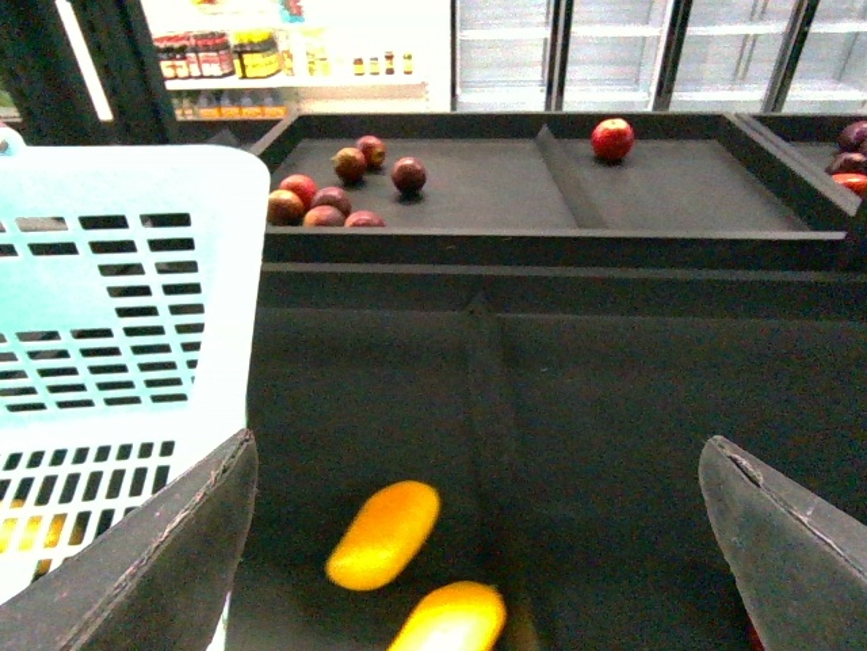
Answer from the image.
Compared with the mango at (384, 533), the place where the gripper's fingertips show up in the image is higher.
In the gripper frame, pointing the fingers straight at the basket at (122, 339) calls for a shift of 20.6 cm left and 10.4 cm down.
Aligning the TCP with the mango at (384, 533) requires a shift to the left.
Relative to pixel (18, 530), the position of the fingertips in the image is higher.
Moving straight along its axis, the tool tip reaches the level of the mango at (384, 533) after 23.5 cm.
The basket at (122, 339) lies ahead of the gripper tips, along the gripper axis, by 21.4 cm.
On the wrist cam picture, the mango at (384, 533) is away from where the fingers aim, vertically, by 30.9 cm down.
